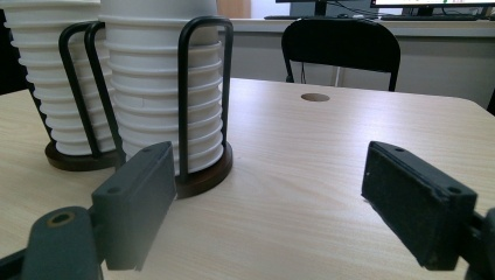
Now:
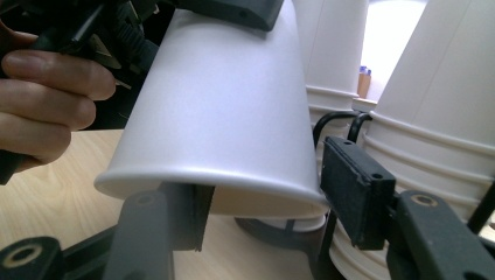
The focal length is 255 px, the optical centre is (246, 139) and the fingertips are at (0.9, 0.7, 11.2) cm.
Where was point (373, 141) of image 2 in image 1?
[115, 46]
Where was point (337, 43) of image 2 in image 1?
out of view
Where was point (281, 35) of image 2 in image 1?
out of view
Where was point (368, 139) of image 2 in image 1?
[111, 45]
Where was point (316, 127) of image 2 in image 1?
[60, 44]
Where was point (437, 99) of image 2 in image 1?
out of view
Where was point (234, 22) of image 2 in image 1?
out of view
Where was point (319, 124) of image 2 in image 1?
[61, 40]
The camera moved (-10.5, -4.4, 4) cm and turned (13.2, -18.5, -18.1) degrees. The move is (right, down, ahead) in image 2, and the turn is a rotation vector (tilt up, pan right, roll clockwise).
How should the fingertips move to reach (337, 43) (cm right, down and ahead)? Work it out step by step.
Match in image 1: out of view, so can't triangulate
Estimated depth ≈ 20.0 cm
Right of the camera = (x − centre x) × depth / focal length = (337 − 246) × 20.0 / 255 = 7.1 cm
Down from the camera = (y − centre y) × depth / focal length = (43 − 139) × 20.0 / 255 = -7.5 cm
Offset = (right, down, depth) − fingertips = (7.1, -7.5, 20.0) − (0.9, 0.7, 11.2) = (6.2, -8.2, 8.8) cm
Between the fingers? no
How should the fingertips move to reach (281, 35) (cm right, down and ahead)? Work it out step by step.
Match in image 1: out of view, so can't triangulate
Estimated depth ≈ 10.8 cm
Right of the camera = (x − centre x) × depth / focal length = (281 − 246) × 10.8 / 255 = 1.5 cm
Down from the camera = (y − centre y) × depth / focal length = (35 − 139) × 10.8 / 255 = -4.4 cm
Offset = (right, down, depth) − fingertips = (1.5, -4.4, 10.8) − (0.9, 0.7, 11.2) = (0.6, -5.1, -0.4) cm
Between the fingers? no
